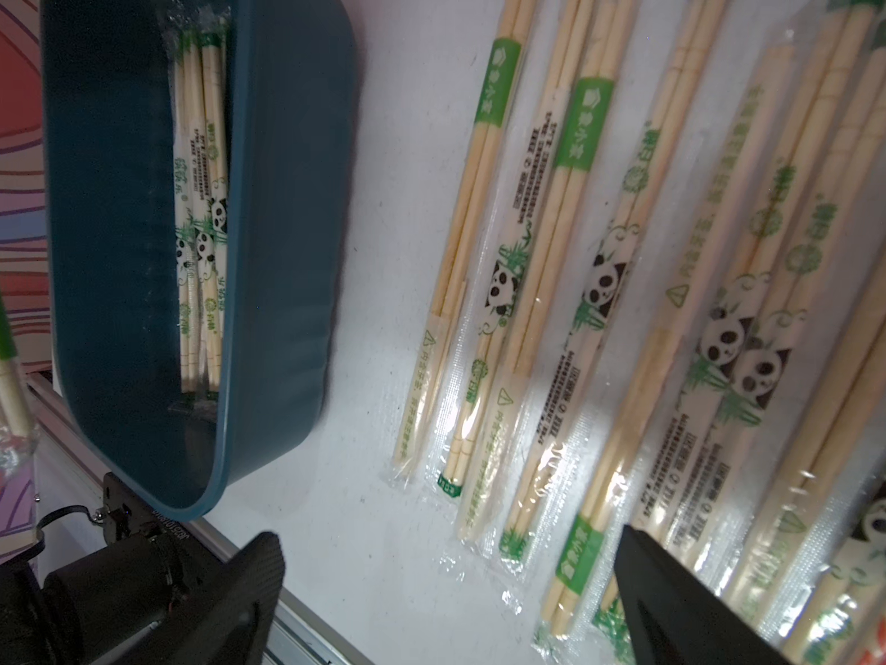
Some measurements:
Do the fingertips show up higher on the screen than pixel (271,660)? Yes.
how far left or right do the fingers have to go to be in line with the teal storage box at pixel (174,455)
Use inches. 6.1 inches left, more or less.
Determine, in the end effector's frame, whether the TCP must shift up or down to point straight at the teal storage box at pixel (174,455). You'd move down.
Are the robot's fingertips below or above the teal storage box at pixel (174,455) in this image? The robot's fingertips appear below the teal storage box at pixel (174,455) in the image.
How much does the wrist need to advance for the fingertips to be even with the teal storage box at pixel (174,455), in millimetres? About 92 millimetres.
